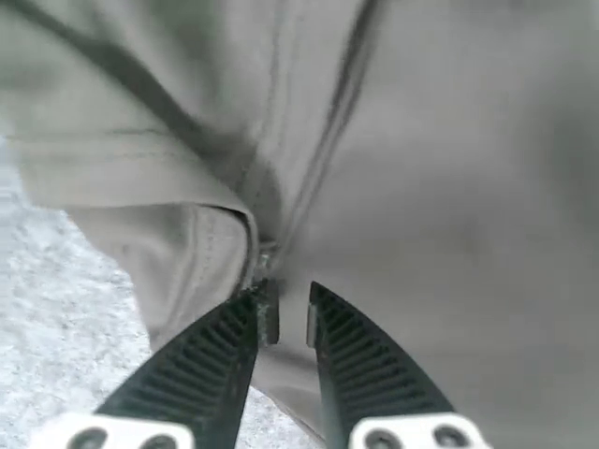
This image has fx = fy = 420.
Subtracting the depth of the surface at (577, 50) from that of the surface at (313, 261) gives 33 mm.
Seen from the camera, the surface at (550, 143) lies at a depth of 120 mm.
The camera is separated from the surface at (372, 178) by 127 mm.
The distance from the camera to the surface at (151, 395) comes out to 83 mm.
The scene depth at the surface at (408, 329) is 152 mm.
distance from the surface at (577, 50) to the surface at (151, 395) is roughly 129 mm
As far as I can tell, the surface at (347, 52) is 110 mm from the camera.
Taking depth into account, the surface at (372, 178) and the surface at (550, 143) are 51 mm apart.
